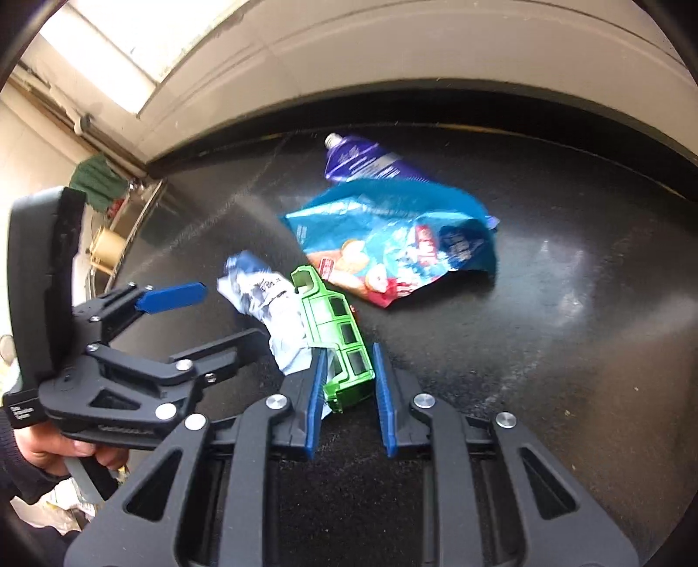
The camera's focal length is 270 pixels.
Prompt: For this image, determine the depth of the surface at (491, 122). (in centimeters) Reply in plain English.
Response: In camera coordinates, the surface at (491, 122) has a depth of 16.2 centimeters.

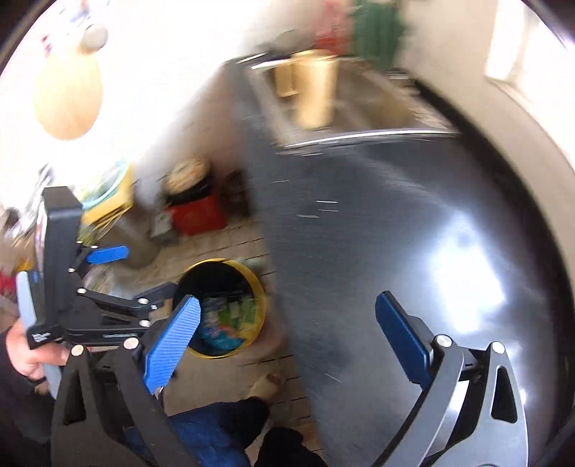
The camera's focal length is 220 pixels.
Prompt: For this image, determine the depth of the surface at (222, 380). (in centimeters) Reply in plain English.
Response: In camera coordinates, the surface at (222, 380) has a depth of 78.2 centimeters.

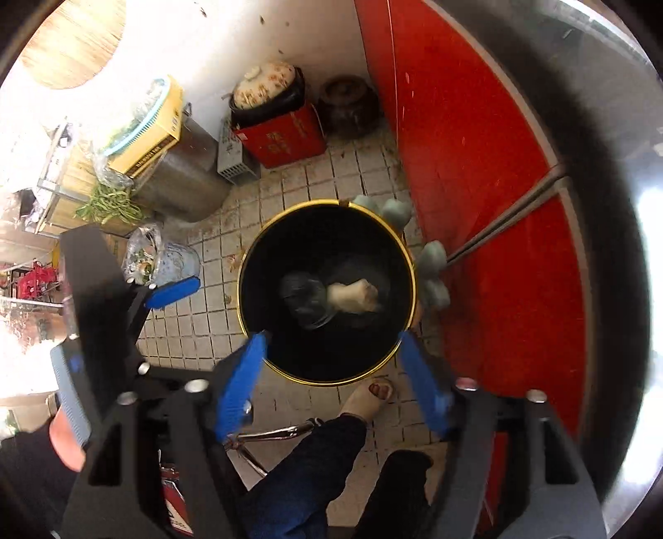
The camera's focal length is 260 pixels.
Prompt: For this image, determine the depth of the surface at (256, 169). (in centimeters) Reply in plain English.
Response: In camera coordinates, the surface at (256, 169) has a depth of 90.4 centimeters.

